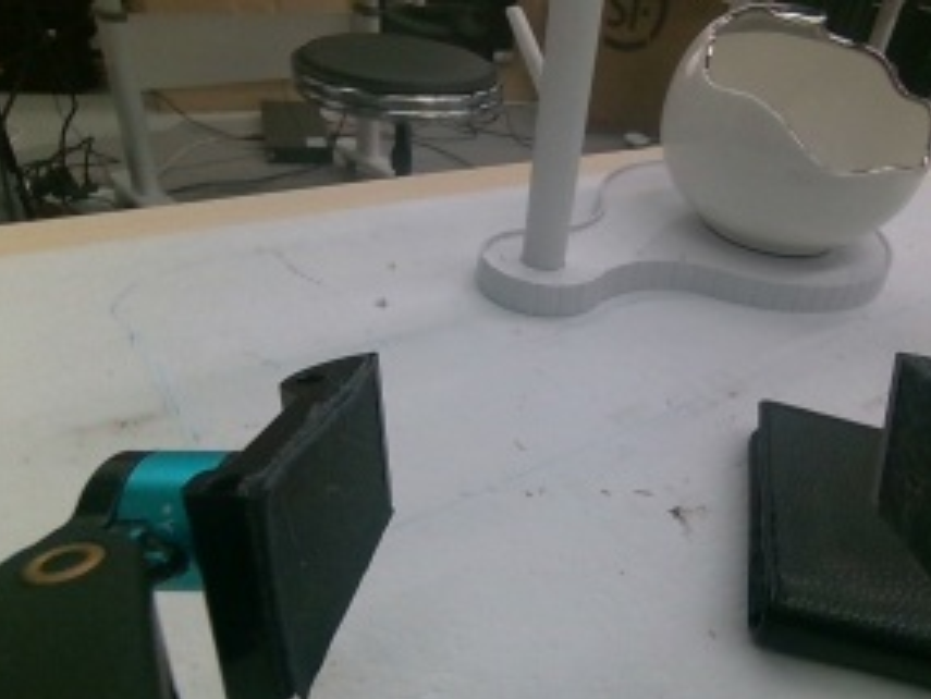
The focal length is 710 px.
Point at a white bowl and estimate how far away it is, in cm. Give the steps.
Location: (762, 138)
Edges: (694, 45), (879, 220)
Size in pixels = √((879 − 694)² + (220 − 45)²) = 255 px
Physical size ≈ 12.2 cm
Depth = focal length × physical size / size in pixels = 710 × 12.2 / 255 = 34.0 cm
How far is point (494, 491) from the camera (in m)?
0.224
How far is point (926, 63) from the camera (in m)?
2.967
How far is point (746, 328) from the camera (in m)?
0.331
